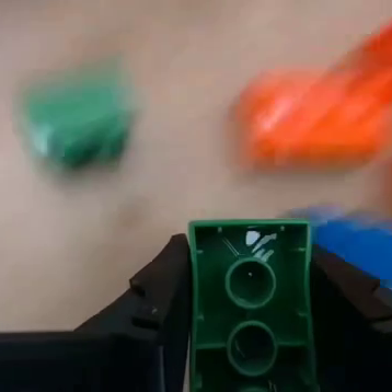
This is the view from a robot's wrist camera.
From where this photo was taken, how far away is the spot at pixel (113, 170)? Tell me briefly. Roughly 14.1 cm.
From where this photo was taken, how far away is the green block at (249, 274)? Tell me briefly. Roughly 9.1 cm.
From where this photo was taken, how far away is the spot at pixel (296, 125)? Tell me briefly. Roughly 14.2 cm.
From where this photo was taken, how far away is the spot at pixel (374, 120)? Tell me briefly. Roughly 15.0 cm.
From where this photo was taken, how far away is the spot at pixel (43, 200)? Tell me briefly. Roughly 13.5 cm.
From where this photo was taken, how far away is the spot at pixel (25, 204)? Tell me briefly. Roughly 13.3 cm.
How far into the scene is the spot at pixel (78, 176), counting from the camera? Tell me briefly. Estimated at 13.8 cm.
